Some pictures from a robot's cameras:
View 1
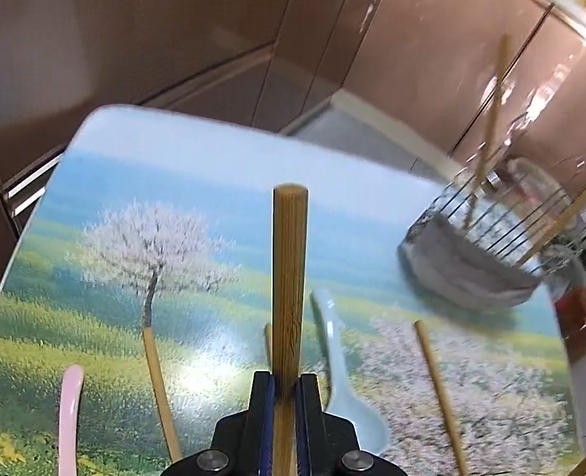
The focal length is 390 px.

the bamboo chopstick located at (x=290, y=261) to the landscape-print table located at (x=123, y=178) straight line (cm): 29.4
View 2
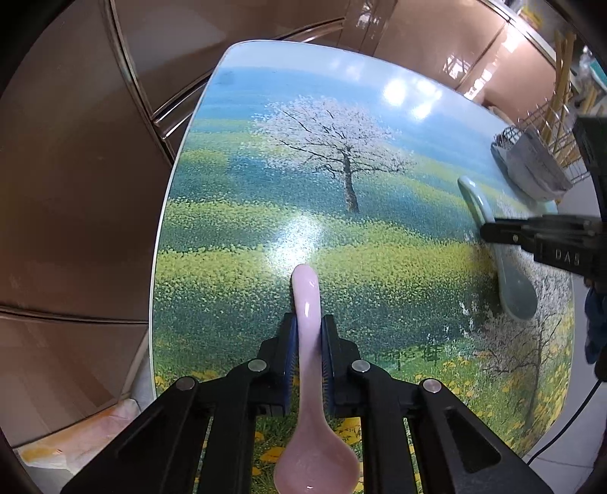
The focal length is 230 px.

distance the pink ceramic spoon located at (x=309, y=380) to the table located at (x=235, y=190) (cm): 12.1
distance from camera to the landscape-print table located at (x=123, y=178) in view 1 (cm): 34.2
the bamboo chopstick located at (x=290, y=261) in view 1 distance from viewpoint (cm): 10.3
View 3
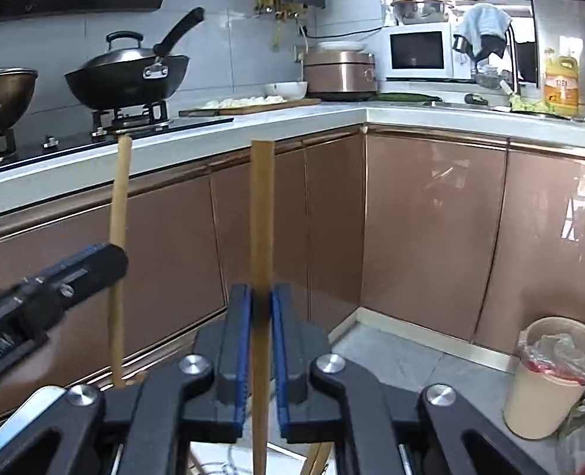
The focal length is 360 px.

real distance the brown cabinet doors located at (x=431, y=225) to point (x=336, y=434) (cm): 105.3
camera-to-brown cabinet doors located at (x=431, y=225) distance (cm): 103.9
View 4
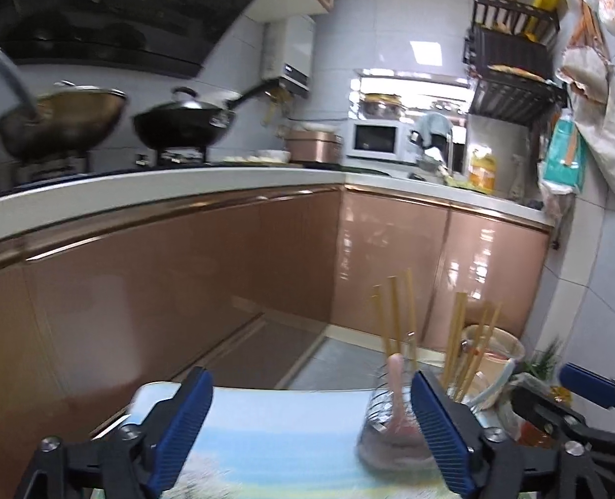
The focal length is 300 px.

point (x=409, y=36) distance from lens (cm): 144.6
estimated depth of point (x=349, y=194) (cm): 126.8
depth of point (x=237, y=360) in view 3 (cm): 8.4
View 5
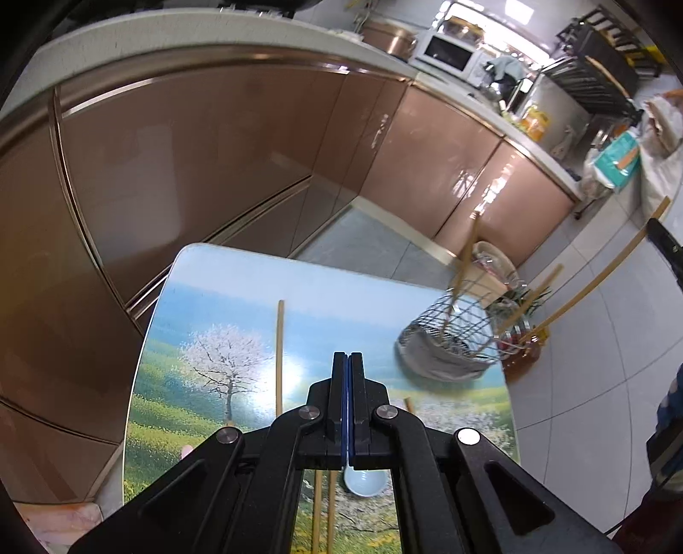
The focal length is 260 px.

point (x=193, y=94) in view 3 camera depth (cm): 120.0
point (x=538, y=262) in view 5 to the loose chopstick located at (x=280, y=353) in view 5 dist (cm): 116.9
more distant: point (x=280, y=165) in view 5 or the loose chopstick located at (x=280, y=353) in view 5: point (x=280, y=165) in view 5
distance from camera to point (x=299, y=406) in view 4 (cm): 43.7
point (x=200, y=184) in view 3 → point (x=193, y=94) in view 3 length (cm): 71.8
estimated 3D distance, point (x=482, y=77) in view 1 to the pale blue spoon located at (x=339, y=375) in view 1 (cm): 112.2
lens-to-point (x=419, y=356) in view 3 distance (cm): 116.8
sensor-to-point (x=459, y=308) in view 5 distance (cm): 48.4
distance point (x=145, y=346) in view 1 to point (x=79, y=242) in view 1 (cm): 10.9
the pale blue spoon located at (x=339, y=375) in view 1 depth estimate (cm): 27.8
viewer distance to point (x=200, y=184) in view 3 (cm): 64.6
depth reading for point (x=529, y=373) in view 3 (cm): 72.4
